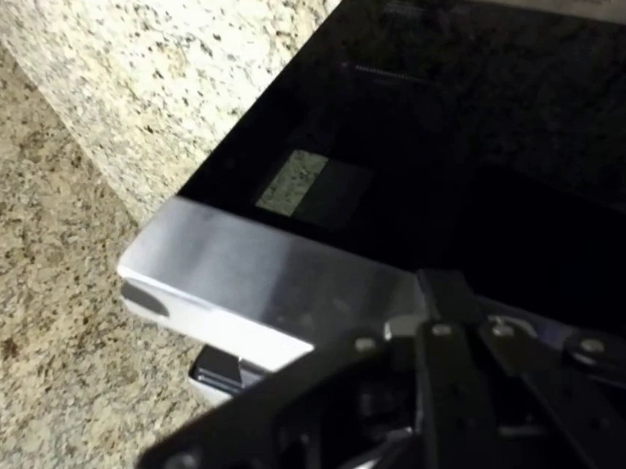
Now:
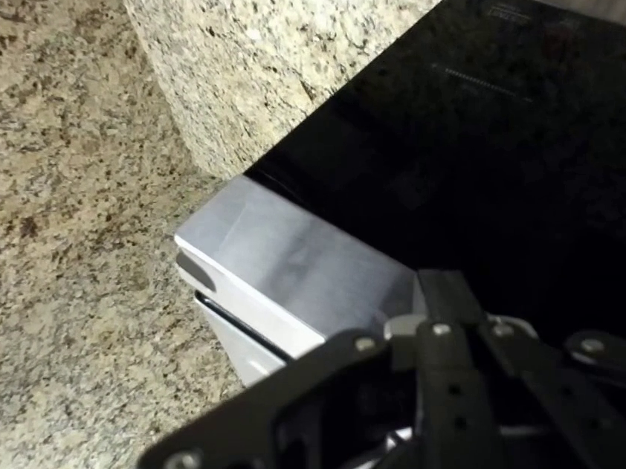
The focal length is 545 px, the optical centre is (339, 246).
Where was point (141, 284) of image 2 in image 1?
[131, 377]
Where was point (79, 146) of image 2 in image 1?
[43, 260]
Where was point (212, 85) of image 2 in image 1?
[160, 176]
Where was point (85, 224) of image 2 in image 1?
[63, 332]
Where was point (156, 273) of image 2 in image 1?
[143, 363]
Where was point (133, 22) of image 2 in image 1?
[73, 134]
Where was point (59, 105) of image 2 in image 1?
[17, 226]
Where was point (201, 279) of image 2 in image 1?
moved
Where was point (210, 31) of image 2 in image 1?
[149, 129]
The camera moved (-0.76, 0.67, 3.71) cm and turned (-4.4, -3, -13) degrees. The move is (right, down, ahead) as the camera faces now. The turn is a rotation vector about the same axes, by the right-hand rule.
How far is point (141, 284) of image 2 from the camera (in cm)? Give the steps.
Match in image 1: (131, 377)
Lens distortion: small
Corrected for the turn = (131, 377) rotated by (4.4, 3, 13) degrees = (147, 287)
Disparity in x = 147 − 141 = 6 px, too small to triangulate
Depth by eye ≈ 71.7 cm
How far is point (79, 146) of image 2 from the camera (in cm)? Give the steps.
Match in image 1: (43, 260)
Lens distortion: small
Corrected for the turn = (43, 260) rotated by (4.4, 3, 13) degrees = (86, 156)
Disparity in y = 156 − 146 = 10 px
Pixels from centre = 156 − 246 = -90 px
Depth = (focal length × move down − pixels from centre × move ahead) ÷ disparity = (545 × 0.67 − (-90) × 3.71) ÷ 10 = (365.15 − (-333.9)) ÷ 10 = 699.05 ÷ 10 = 69.9 cm
